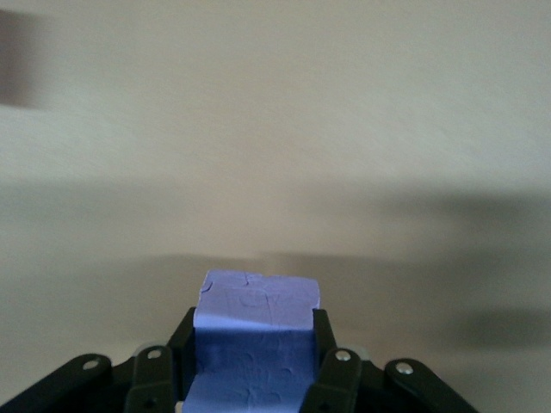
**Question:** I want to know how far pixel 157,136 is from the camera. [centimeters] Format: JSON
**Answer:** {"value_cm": 24.4}

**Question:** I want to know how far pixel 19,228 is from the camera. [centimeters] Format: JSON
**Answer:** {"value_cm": 24.4}

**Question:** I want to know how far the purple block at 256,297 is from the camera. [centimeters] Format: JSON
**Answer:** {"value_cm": 15.3}

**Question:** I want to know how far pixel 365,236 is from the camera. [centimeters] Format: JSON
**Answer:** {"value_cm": 26.6}

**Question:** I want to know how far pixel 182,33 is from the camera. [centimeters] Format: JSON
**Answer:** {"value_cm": 23.6}

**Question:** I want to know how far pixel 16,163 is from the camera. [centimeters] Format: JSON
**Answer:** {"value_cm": 23.9}

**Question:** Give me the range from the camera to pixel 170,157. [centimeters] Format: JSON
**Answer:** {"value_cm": 24.6}

